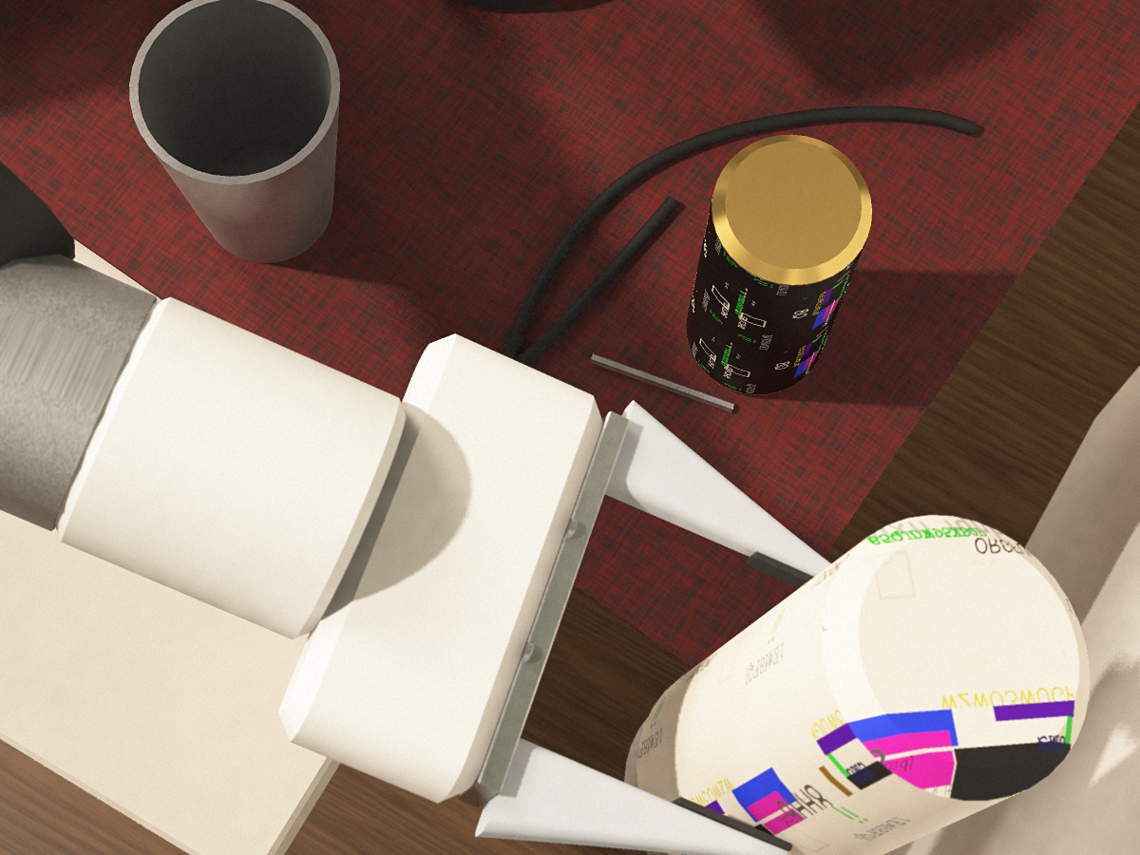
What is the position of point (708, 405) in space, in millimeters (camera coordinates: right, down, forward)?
(53, -8, 890)

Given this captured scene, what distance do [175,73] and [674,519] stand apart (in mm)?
332

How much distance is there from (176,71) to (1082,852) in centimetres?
41.0

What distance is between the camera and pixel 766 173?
0.773m

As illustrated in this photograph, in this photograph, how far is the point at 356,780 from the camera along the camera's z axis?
1.541 meters

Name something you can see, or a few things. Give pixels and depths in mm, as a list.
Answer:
- can [775, 261]: 764 mm
- cup [243, 121]: 892 mm

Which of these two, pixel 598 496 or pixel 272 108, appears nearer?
pixel 598 496

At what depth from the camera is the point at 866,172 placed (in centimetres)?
91.8

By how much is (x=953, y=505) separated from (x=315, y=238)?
796 millimetres

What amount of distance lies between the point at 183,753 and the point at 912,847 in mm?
493

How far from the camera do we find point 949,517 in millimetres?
534

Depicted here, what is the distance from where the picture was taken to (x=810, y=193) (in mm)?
771

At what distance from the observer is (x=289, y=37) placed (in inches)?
32.67

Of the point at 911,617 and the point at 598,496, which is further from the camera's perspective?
the point at 598,496

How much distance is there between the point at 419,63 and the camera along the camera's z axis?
3.040 ft

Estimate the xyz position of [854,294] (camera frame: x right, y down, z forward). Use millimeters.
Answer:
(110, -51, 904)

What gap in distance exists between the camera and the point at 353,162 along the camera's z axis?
36.01 inches

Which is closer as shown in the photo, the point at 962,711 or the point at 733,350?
the point at 962,711
